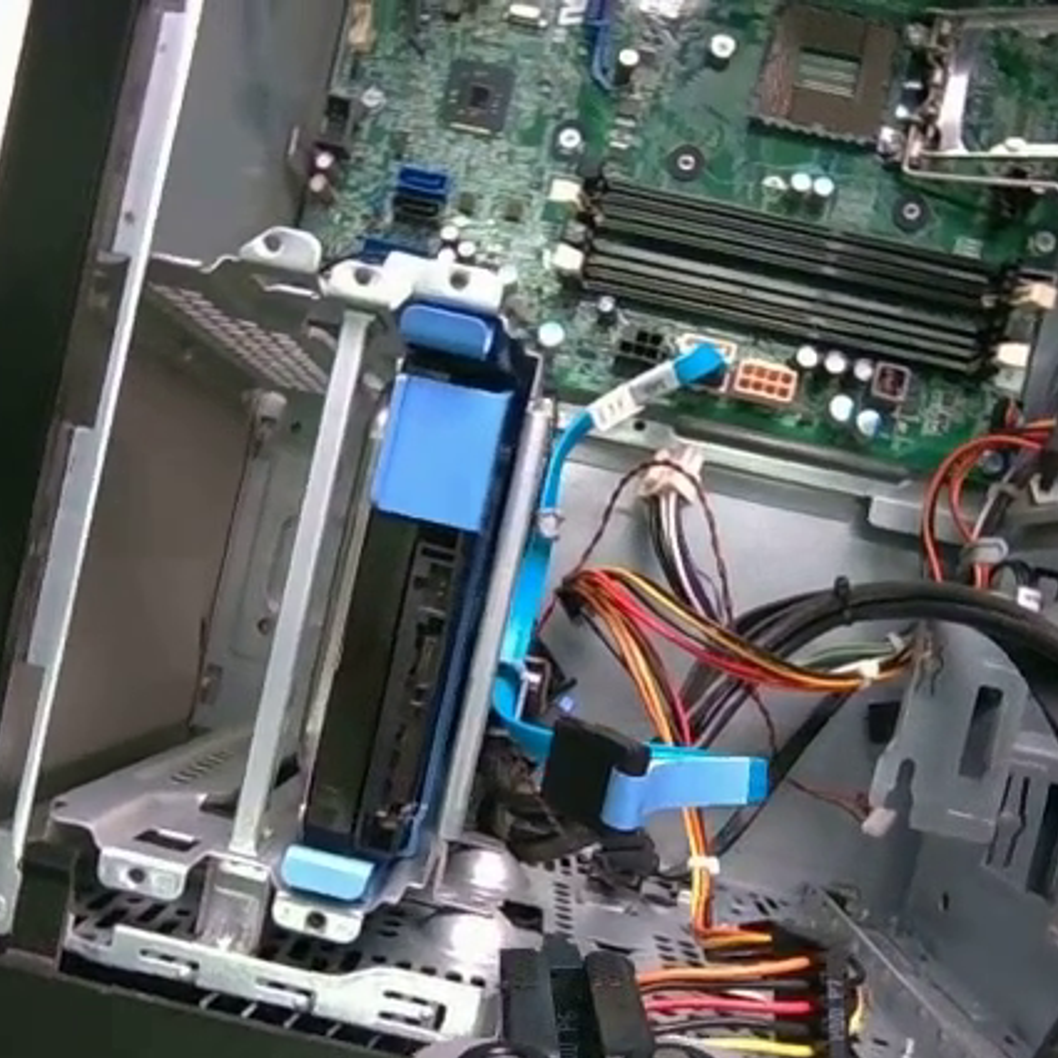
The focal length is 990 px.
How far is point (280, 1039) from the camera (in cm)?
17.3
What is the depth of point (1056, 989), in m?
0.234
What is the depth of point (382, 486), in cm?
18.6
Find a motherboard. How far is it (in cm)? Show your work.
Pixel: (678, 168)
Opposite edges: (321, 128), (1053, 262)
Size in the image = sqrt((1053 - 321)^2 + (262 - 128)^2) = 744 px
Physical size: about 24.2 cm
Depth = focal length * physical size / size in the image = 990 * 24.2 / 744 = 32.2 cm
